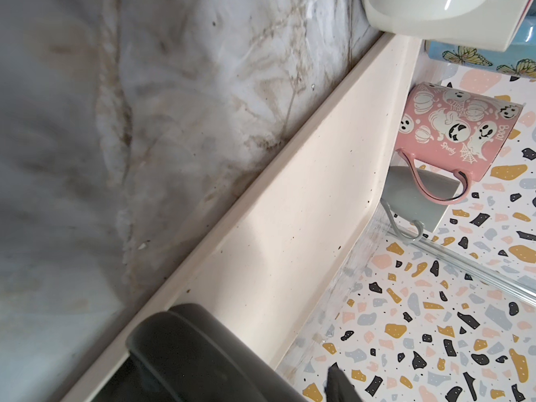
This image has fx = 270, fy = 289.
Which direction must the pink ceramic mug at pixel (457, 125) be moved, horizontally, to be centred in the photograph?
left
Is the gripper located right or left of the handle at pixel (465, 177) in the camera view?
left
